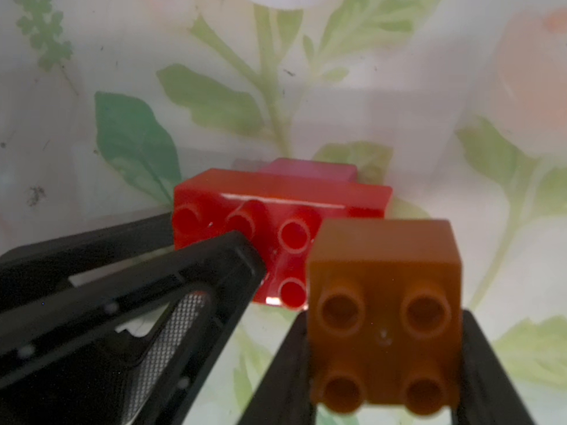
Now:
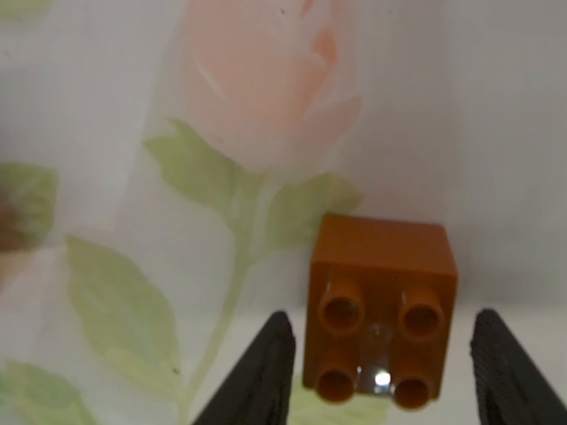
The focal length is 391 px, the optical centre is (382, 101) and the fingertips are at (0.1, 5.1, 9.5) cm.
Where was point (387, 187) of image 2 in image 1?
out of view
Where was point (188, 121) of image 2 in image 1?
[489, 118]
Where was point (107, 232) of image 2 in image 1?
[418, 194]
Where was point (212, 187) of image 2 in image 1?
[499, 166]
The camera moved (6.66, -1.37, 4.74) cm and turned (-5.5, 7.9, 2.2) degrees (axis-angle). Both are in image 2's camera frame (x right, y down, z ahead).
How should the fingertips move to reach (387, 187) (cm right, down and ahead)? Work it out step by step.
Match in image 1: out of view, so can't triangulate
Estimated depth ~ 10.0 cm
Right of the camera = (x - centre x) * depth / focal length = (387 - 382) * 10.0 / 391 = 0.1 cm
Down from the camera = (y - centre y) * depth / focal length = (187 - 101) * 10.0 / 391 = 2.2 cm
From the fingertips = (right, down, depth) - fingertips = (0.1, 2.2, 10.0) - (0.1, 5.1, 9.5) = (0.0, -2.9, 0.5) cm
Would the fingertips close on that exact spot? no
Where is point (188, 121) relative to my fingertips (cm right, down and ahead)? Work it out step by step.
Match in image 1: (489, 118)
Lens distortion: small
Without the rotation = (489, 118) rotated by (5.5, -7.9, -2.2) degrees = (433, 77)
Parallax in x = 433 - 188 = 245 px
Pixels from centre = 433 - 382 = 51 px
Depth = (focal length * move right - pixels from centre * move ahead) / parallax = (391 * 6.66 - 51 * 4.74) / 245 = (2604.06 - 241.74) / 245 = 2362.32 / 245 = 9.6 cm
Right of the camera = (x - centre x) * depth / focal length = (188 - 382) * 9.6 / 391 = -4.8 cm
Down from the camera = (y - centre y) * depth / focal length = (121 - 101) * 9.6 / 391 = 0.5 cm
From the fingertips = (right, down, depth) - fingertips = (-4.8, 0.5, 9.6) - (0.1, 5.1, 9.5) = (-4.9, -4.6, 0.1) cm
Would the fingertips close on that exact spot? no
